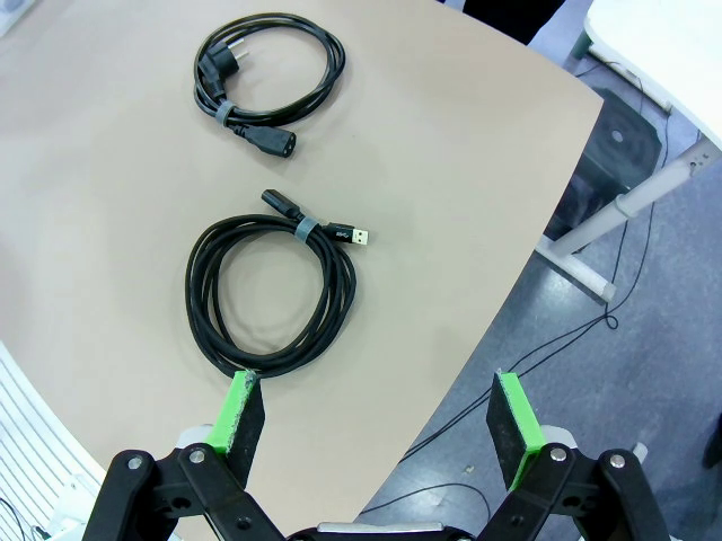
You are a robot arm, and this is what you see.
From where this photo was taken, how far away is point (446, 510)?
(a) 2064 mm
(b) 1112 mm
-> (b) 1112 mm
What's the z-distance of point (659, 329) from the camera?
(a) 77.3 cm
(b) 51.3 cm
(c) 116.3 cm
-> (c) 116.3 cm
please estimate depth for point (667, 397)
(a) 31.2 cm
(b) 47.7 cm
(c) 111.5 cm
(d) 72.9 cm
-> (c) 111.5 cm
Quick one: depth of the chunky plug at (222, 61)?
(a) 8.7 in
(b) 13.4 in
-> (b) 13.4 in
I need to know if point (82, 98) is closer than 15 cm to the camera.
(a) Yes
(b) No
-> (b) No
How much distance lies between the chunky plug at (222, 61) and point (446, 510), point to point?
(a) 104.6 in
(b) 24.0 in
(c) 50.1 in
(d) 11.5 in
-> (c) 50.1 in
